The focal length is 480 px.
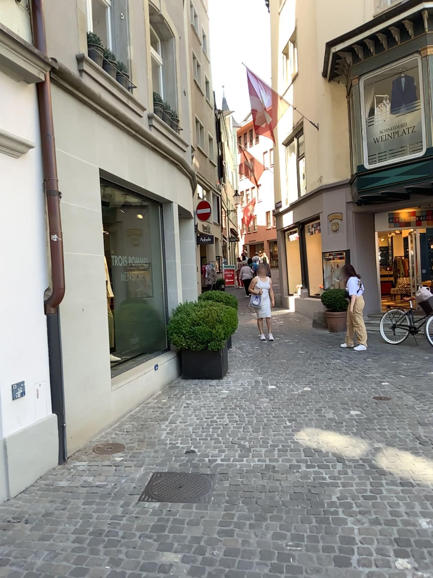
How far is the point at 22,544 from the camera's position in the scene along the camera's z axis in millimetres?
2859

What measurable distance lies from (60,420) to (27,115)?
2.48 metres

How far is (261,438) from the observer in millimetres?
4500

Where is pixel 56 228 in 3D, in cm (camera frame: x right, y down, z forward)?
(-133, -49, 396)

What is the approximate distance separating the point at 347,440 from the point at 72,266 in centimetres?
300

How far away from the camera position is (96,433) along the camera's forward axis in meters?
4.72

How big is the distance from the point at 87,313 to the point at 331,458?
2.58 metres

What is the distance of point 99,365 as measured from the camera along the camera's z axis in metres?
4.78

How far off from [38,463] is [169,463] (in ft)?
3.40

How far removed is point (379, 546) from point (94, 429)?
288 centimetres

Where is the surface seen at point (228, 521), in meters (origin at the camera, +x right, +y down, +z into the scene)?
(0.07, 1.49, 3.06)

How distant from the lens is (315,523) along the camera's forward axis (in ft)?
9.85

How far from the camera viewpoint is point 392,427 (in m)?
4.61

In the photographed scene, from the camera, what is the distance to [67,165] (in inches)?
176

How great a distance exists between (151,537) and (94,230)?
9.66 ft

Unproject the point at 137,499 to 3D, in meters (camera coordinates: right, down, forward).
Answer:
(-0.57, 1.50, 3.40)

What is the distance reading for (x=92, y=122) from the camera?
489 centimetres

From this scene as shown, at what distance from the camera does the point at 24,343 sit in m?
3.70
